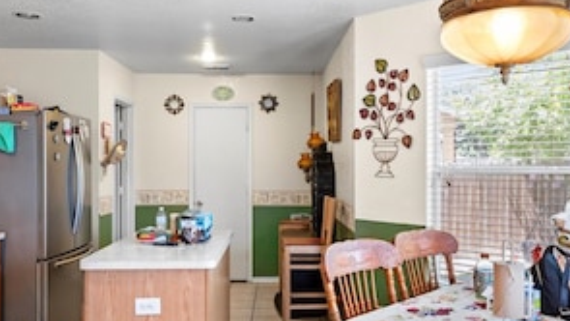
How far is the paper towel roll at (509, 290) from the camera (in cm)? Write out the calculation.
Opposite edges: (510, 261), (509, 319)
Physical span ~ 21.2 cm
Span in the image = sqrt((510 - 509)**2 + (319 - 261)**2) = 58 px
Focal length ~ 530 px
Depth = focal length * physical span / span in the image = 530 * 21.2 / 58 = 193.7 cm
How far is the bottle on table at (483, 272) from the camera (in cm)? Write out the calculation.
Opposite edges: (482, 252), (481, 297)
Physical span ~ 18.9 cm
Span in the image = sqrt((482 - 481)**2 + (297 - 252)**2) = 45 px
Depth = focal length * physical span / span in the image = 530 * 18.9 / 45 = 222.6 cm
